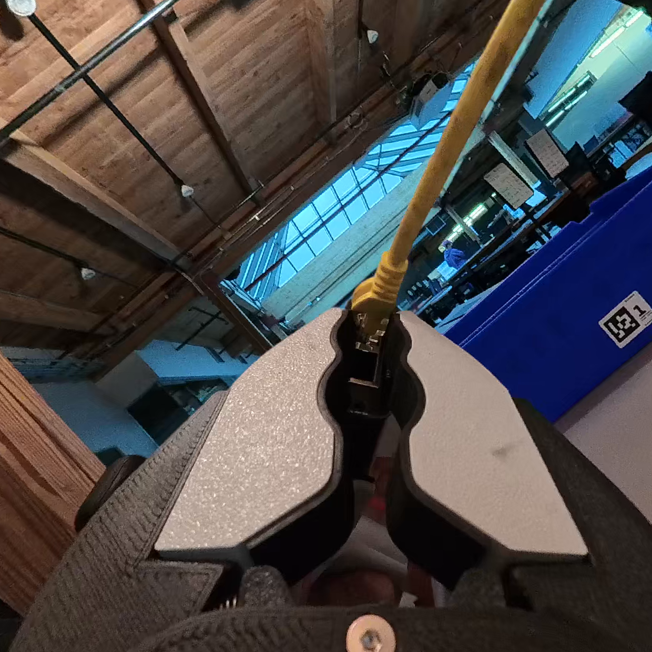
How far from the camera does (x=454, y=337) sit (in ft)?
1.758

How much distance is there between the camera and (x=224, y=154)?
4.730 metres

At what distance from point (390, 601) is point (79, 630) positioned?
0.489ft

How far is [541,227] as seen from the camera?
3213mm

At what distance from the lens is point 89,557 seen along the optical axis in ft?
0.213

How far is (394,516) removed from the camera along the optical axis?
8.0cm

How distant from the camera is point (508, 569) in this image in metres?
0.058

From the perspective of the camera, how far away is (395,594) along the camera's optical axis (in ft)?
0.551

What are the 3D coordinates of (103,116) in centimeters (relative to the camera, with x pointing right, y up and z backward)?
(-159.0, 151.4, -341.7)

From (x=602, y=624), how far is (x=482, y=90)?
0.321 ft

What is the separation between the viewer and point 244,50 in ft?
12.511

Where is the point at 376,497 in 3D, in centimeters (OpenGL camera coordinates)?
(2.7, -8.6, -20.3)

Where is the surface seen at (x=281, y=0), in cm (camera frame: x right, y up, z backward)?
(-31.8, 262.7, -366.3)

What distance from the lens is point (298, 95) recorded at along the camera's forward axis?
4827 millimetres
